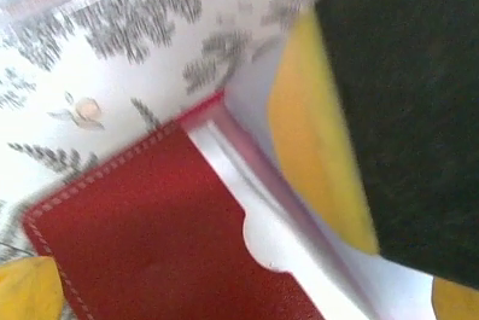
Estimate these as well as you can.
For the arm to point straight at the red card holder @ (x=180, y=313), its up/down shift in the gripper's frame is 1.8 inches down.
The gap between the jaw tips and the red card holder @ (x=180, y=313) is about 2.3 inches.
